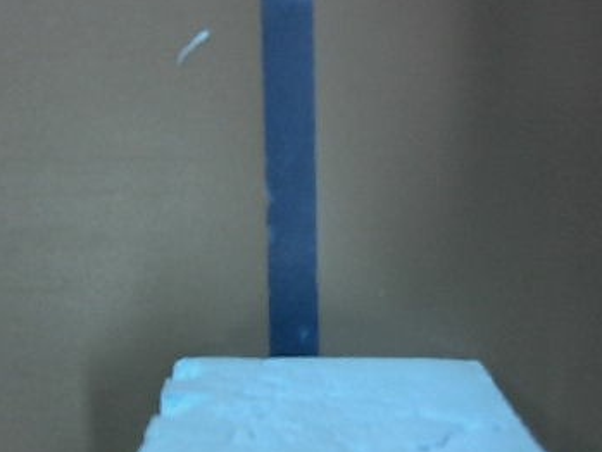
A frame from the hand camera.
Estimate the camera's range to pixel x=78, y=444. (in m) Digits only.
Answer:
0.163
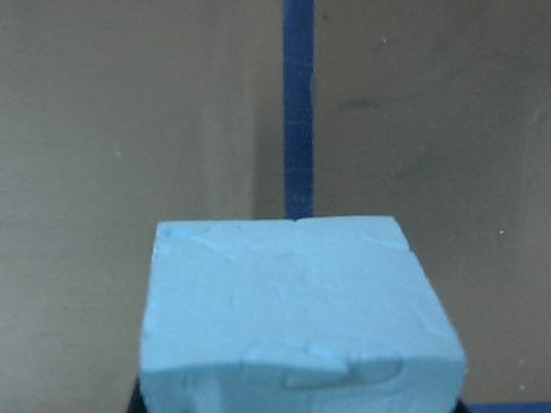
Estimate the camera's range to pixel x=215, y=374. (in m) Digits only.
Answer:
0.121
